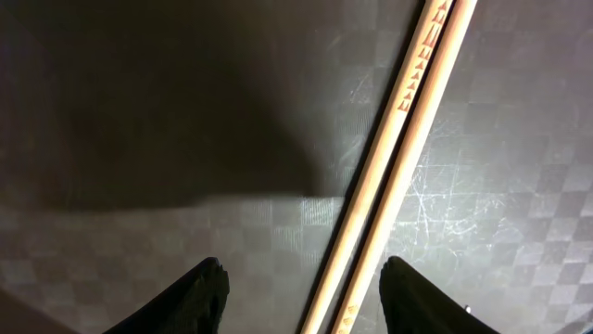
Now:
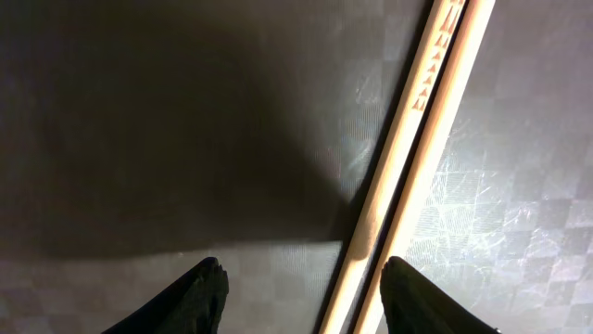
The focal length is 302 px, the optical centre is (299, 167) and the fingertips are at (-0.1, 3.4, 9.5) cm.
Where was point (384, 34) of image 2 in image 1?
[376, 46]
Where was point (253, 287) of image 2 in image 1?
[254, 262]
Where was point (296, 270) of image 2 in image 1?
[293, 248]
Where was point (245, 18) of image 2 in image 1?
[258, 27]
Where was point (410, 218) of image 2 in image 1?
[394, 204]
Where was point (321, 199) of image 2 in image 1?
[317, 186]
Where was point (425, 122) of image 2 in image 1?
[409, 122]
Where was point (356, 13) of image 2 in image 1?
[352, 27]
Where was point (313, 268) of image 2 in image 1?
[308, 247]
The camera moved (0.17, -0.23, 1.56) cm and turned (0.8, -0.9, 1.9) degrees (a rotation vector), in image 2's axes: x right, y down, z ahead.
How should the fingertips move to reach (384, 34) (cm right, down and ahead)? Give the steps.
In image 1: (376, 46)
Lens distortion: small
With the camera's turn undone = (376, 46) rotated by (-0.8, 0.9, -1.9) degrees = (377, 48)
Parallax in y = 48 - 34 = 14 px
Pixels from centre = 48 - 167 = -119 px
Depth = (focal length * move down - pixels from centre * move ahead) / parallax = (302 * (-0.23) - (-119) * 1.56) / 14 = (-69.46 - (-185.64)) / 14 = 116.18 / 14 = 8.3 cm
Right of the camera = (x - centre x) * depth / focal length = (384 - 299) * 8.3 / 302 = 2.3 cm
Down from the camera = (y - centre y) * depth / focal length = (34 - 167) * 8.3 / 302 = -3.7 cm
Offset = (right, down, depth) - fingertips = (2.3, -3.7, 8.3) - (-0.1, 3.4, 9.5) = (2.4, -7.1, -1.2) cm
Between the fingers? no
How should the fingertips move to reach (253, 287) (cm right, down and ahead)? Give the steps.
In image 1: (254, 262)
Lens distortion: small
With the camera's turn undone = (254, 262) rotated by (-0.8, 0.9, -1.9) degrees = (262, 268)
Parallax in y = 268 - 287 = -19 px
Pixels from centre = 268 - 167 = 101 px
Depth = (focal length * move down - pixels from centre * move ahead) / parallax = (302 * (-0.23) - 101 * 1.56) / (-19) = (-69.46 - 157.56) / (-19) = -227.02 / (-19) = 11.9 cm
Right of the camera = (x - centre x) * depth / focal length = (253 - 299) * 11.9 / 302 = -1.8 cm
Down from the camera = (y - centre y) * depth / focal length = (287 - 167) * 11.9 / 302 = 4.7 cm
Offset = (right, down, depth) - fingertips = (-1.8, 4.7, 11.9) - (-0.1, 3.4, 9.5) = (-1.7, 1.3, 2.4) cm
Between the fingers? no
